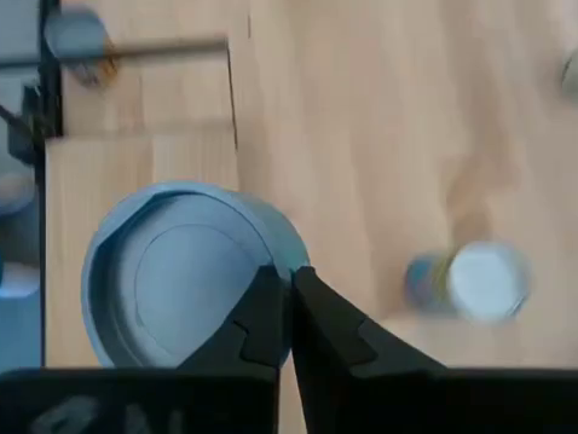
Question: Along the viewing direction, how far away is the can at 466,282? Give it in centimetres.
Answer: 32.9

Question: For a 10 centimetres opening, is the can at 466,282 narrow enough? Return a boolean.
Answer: True

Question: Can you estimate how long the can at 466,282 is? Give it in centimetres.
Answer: 10.9

